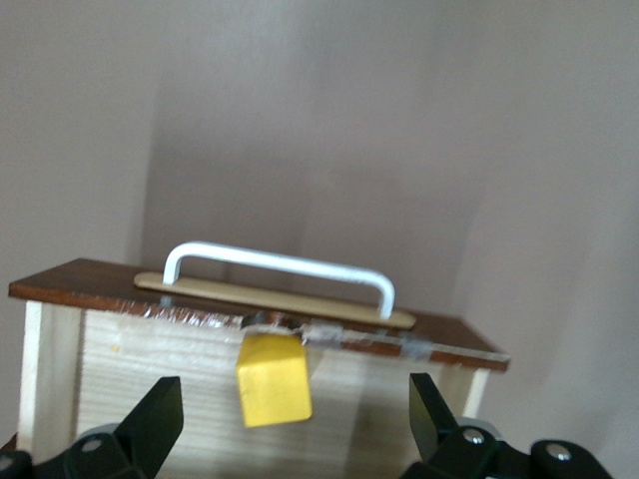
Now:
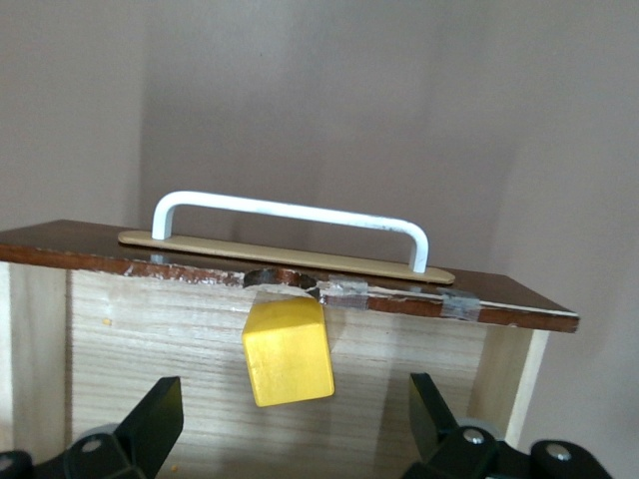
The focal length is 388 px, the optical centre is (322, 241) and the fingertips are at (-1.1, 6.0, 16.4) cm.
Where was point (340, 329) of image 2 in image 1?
[319, 359]
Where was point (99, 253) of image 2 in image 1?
[122, 298]
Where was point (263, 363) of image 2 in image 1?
[252, 391]
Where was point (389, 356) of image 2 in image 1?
[360, 384]
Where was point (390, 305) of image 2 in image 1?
[359, 347]
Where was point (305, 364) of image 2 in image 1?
[288, 392]
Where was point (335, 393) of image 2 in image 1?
[312, 416]
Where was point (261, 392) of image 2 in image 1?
[249, 415]
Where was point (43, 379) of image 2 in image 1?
[57, 398]
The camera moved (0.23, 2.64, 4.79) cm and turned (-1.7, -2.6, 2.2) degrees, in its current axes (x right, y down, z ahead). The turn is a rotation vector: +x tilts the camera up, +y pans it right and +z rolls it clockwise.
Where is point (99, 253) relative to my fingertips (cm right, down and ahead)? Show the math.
Same point in image 1: (122, 298)
Lens distortion: small
Without the rotation = (122, 298) rotated by (1.7, 2.6, -2.2) degrees = (147, 292)
Disparity in x = 147 - 99 = 48 px
Pixels from centre = 147 - 322 = -175 px
Depth = (focal length * move right - pixels from centre * move ahead) / disparity = (388 * 0.23 - (-175) * 4.79) / 48 = (89.24 - (-838.25)) / 48 = 927.49 / 48 = 19.3 cm
Right of the camera = (x - centre x) * depth / focal length = (99 - 322) * 19.3 / 388 = -11.1 cm
Down from the camera = (y - centre y) * depth / focal length = (253 - 241) * 19.3 / 388 = 0.6 cm
From the fingertips = (right, down, depth) - fingertips = (-11.1, 0.6, 19.3) - (-1.1, 6.0, 16.4) = (-10.0, -5.4, 2.9) cm
Would the fingertips close on that exact spot? no
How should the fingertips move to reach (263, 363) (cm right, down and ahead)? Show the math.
Same point in image 1: (252, 391)
Lens distortion: small
Without the rotation = (252, 391) rotated by (1.7, 2.6, -2.2) degrees = (276, 379)
Disparity in y = 379 - 363 = 16 px
Pixels from centre = 379 - 241 = 138 px
Depth = (focal length * move down - pixels from centre * move ahead) / disparity = (388 * 2.64 - 138 * 4.79) / 16 = (1024.32 - 661.02) / 16 = 363.3 / 16 = 22.7 cm
Right of the camera = (x - centre x) * depth / focal length = (263 - 322) * 22.7 / 388 = -3.5 cm
Down from the camera = (y - centre y) * depth / focal length = (363 - 241) * 22.7 / 388 = 7.1 cm
From the fingertips = (right, down, depth) - fingertips = (-3.5, 7.1, 22.7) - (-1.1, 6.0, 16.4) = (-2.4, 1.1, 6.3) cm
Would the fingertips close on that exact spot? no
